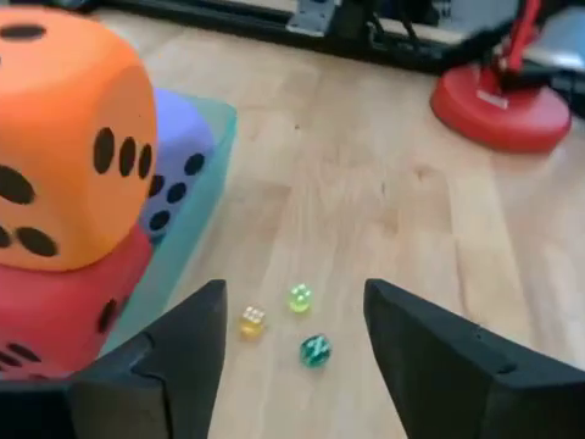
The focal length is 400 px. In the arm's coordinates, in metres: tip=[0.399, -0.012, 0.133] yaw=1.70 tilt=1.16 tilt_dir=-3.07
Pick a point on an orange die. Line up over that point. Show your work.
Orange die: at (0, 122)
Where the gripper would land: below the picture
Offset right in the picture ≈ -0.086 m
Offset up in the picture ≈ 0.034 m
Picture right, in the arm's axes = (cos(yaw), sin(yaw)) = (cos(1.70), sin(1.70)) = (-0.129, 0.992)
Picture up, in the arm's axes = (-sin(yaw), cos(yaw)) = (-0.992, -0.129)
Move = offset right × picture right + offset up × picture up = -0.086 × (-0.129, 0.992) + 0.034 × (-0.992, -0.129) = (-0.023, -0.090) m
Goal = tip + move = (0.399, -0.012) + (-0.023, -0.090) = (0.376, -0.102) m
Length of the move = √((-0.023)² + (-0.090)²) = 0.093 m
Lined up already (within 0.02 m)? 0.093 ≥ 0.02, so no
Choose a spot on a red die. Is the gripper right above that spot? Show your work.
Red die: at (11, 304)
Where the gripper would land: below the picture
Offset right in the picture ≈ -0.103 m
Offset up in the picture ≈ 0.023 m
Picture right, in the arm's axes = (cos(yaw), sin(yaw)) = (cos(1.70), sin(1.70)) = (-0.129, 0.992)
Picture up, in the arm's axes = (-sin(yaw), cos(yaw)) = (-0.992, -0.129)
Move = offset right × picture right + offset up × picture up = -0.103 × (-0.129, 0.992) + 0.023 × (-0.992, -0.129) = (-0.010, -0.105) m
Goal = tip + move = (0.399, -0.012) + (-0.010, -0.105) = (0.389, -0.117) m
Length of the move = √((-0.010)² + (-0.105)²) = 0.105 m
Lined up (within 0.02 m)? 0.105 ≥ 0.02, so no
